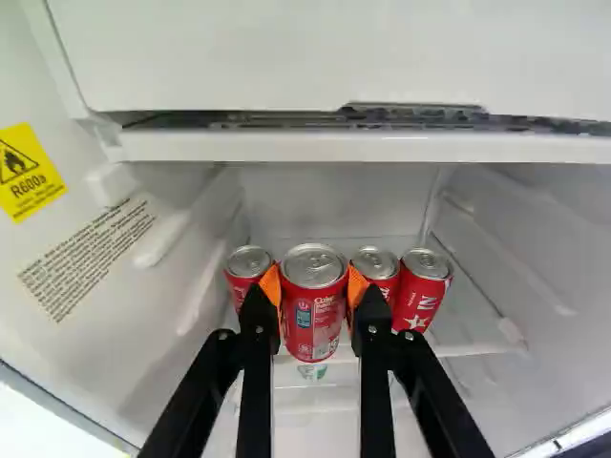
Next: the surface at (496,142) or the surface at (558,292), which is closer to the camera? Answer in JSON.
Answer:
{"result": "surface at (496,142)"}
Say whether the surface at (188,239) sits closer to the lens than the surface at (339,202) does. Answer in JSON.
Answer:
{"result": true}
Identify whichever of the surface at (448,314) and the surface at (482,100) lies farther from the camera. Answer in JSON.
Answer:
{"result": "surface at (448,314)"}
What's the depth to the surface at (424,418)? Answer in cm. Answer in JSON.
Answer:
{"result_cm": 9.8}
